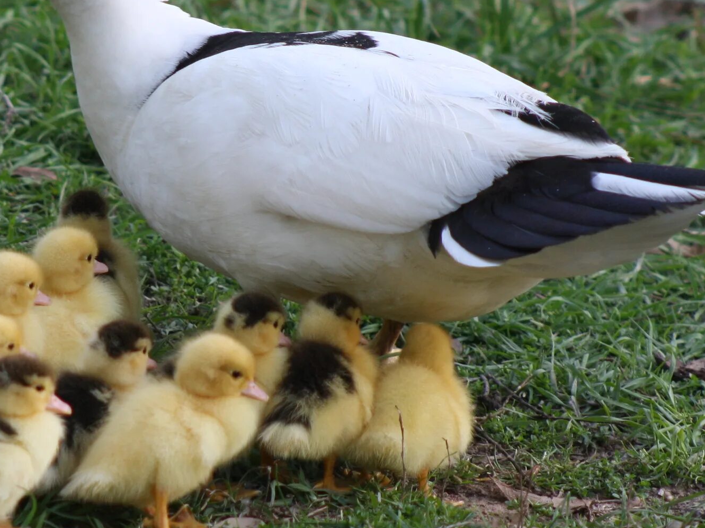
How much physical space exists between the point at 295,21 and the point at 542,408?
11.2 ft

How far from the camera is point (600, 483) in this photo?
771 cm

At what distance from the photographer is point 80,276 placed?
25.4 feet

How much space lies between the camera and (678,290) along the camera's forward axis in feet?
31.8

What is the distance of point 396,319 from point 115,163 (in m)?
0.84

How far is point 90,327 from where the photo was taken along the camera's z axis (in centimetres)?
769

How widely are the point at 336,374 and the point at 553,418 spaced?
1.23 m

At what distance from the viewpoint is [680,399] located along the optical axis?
8413mm

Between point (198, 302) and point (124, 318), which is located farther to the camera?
point (198, 302)

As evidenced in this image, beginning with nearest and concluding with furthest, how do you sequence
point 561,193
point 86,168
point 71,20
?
point 561,193, point 71,20, point 86,168

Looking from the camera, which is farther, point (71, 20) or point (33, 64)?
point (33, 64)

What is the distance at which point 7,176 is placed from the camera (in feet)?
31.9

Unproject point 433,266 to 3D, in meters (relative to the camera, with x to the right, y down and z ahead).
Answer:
(0.19, 0.01, 7.33)

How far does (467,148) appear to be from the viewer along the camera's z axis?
718 centimetres

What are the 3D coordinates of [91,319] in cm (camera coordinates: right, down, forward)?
(-65, 14, 773)

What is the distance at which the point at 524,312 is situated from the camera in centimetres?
921

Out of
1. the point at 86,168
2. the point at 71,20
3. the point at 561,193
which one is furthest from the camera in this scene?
the point at 86,168

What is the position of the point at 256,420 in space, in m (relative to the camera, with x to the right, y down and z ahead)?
(-0.22, 0.35, 7.00)

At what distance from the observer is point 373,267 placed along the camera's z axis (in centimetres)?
743

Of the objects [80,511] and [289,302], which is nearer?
[80,511]

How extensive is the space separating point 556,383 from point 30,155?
2.20m

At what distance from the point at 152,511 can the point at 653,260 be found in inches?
140

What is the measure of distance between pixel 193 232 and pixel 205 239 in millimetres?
35
